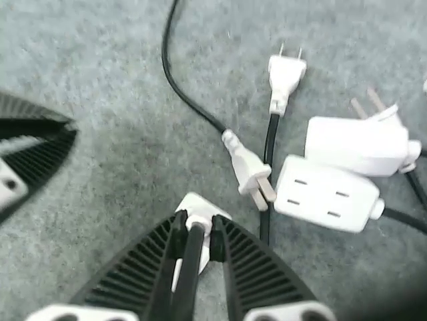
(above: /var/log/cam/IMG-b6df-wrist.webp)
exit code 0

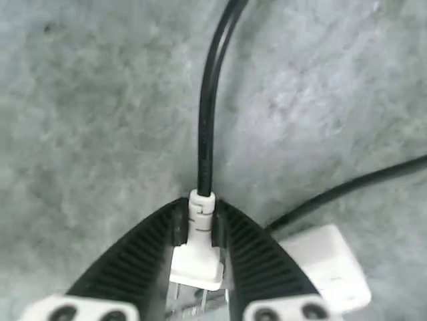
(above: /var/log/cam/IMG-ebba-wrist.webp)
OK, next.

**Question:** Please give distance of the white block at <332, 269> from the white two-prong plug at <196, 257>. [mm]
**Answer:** approximately 54 mm

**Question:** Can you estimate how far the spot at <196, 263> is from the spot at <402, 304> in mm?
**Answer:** approximately 116 mm

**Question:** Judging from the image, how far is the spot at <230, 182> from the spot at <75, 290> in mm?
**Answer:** approximately 69 mm

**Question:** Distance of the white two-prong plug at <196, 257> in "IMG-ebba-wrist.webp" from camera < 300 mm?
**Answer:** yes

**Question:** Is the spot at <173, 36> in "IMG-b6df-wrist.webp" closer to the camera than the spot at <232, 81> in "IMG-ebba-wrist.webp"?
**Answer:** no

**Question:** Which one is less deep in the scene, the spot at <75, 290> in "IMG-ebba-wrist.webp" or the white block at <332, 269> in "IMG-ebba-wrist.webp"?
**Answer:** the spot at <75, 290> in "IMG-ebba-wrist.webp"

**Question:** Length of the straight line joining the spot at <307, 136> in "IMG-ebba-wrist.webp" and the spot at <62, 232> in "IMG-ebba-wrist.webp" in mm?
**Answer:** approximately 117 mm

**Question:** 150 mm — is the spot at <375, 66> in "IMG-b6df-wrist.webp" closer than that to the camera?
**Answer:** no

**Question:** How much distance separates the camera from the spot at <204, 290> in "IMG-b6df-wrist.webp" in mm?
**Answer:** approximately 176 mm

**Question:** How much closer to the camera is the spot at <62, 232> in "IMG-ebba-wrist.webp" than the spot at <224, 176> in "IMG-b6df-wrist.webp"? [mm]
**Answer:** 50 mm

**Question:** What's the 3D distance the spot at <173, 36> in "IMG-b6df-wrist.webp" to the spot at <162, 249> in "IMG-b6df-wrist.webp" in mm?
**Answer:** approximately 157 mm

